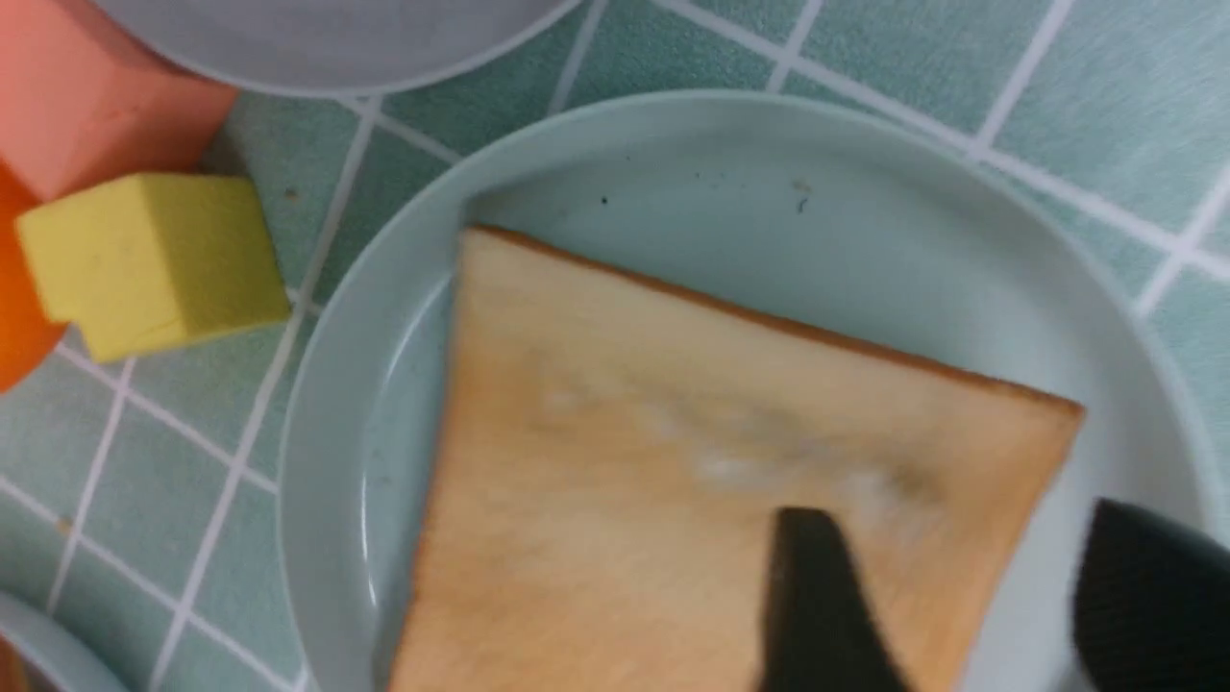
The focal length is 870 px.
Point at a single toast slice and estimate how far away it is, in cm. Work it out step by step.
Position in the image: (674, 461)
Edges: (435, 458), (1013, 552)
Size in pixels = √((1013 - 435)² + (552 - 458)²) = 586 px
Actual size ≈ 11.4 cm
Distance = focal length · actual size / size in pixels = 870 · 11.4 / 586 = 16.9 cm
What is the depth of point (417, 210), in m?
0.182
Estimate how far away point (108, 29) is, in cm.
19.4
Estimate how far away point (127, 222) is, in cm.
18.5
